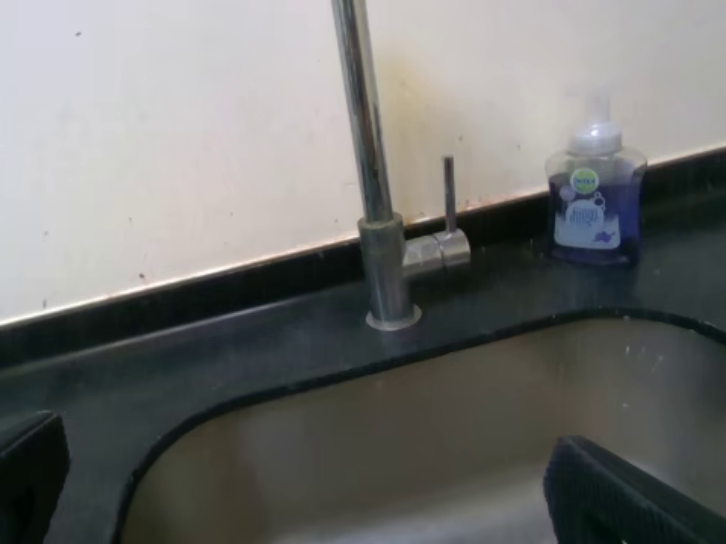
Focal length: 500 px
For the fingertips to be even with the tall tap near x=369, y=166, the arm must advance 11.6in.
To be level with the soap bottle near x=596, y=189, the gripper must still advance 13.0in.
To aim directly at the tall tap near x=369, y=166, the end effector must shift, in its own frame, down.
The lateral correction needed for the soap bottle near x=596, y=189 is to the right.
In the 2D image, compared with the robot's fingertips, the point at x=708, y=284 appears higher.
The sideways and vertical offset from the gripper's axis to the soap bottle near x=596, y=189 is 9.3in to the right and 2.1in down.
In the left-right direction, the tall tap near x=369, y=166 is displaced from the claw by 1.6in to the right.
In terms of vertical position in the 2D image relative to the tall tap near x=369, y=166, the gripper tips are further down.
